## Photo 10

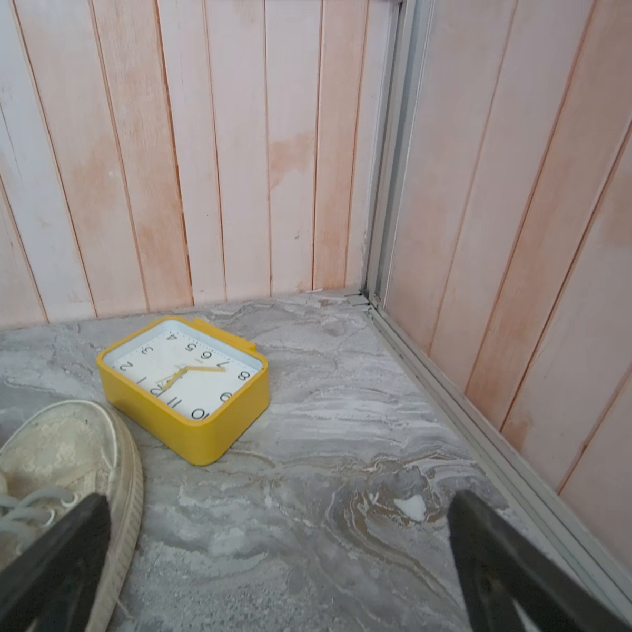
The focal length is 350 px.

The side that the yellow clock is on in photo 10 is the left.
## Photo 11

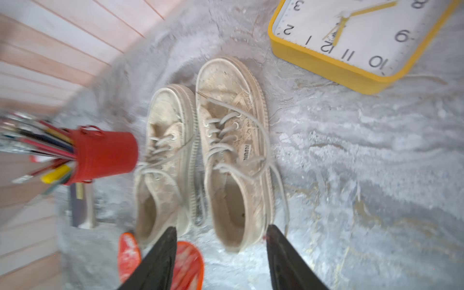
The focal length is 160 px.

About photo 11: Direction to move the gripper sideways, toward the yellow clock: right.
